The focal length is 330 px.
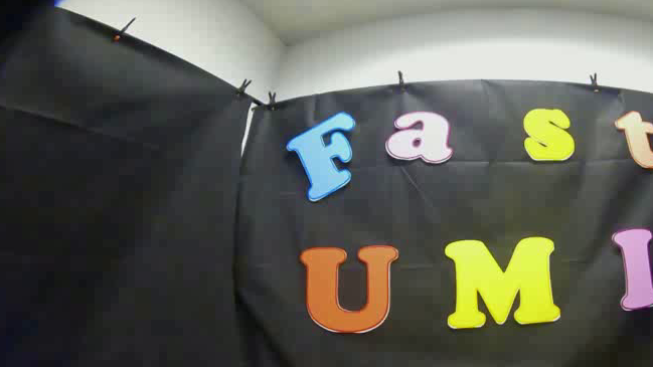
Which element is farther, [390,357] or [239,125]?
[239,125]

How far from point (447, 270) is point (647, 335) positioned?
26.98 inches

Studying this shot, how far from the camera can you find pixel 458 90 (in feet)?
3.547

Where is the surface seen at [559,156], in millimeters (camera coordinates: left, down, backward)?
(-750, -145, -867)

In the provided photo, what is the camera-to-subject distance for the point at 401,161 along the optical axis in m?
1.027

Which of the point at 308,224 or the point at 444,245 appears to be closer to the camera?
the point at 444,245

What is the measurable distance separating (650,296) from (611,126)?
2.382ft

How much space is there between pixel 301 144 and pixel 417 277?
66.3 centimetres

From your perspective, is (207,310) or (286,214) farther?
(286,214)

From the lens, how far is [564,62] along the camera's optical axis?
143.4 centimetres

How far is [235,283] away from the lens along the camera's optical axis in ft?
3.220

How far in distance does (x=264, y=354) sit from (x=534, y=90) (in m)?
1.426

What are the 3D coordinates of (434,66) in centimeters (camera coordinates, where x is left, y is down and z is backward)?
(-55.7, -80.6, -172.2)

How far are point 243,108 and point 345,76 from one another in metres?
0.917

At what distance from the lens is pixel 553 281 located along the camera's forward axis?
703 mm

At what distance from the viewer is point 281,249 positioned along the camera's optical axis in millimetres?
1010

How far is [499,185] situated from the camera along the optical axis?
88.8 cm

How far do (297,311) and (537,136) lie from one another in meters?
1.030

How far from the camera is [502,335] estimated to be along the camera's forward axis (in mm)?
685

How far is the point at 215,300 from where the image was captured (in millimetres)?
886

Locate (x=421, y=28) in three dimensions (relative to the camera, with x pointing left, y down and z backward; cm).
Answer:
(-51.1, -122.9, -190.9)

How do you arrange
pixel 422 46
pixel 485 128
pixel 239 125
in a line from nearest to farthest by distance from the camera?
pixel 485 128 < pixel 239 125 < pixel 422 46

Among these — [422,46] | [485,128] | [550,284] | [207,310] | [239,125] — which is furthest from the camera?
[422,46]
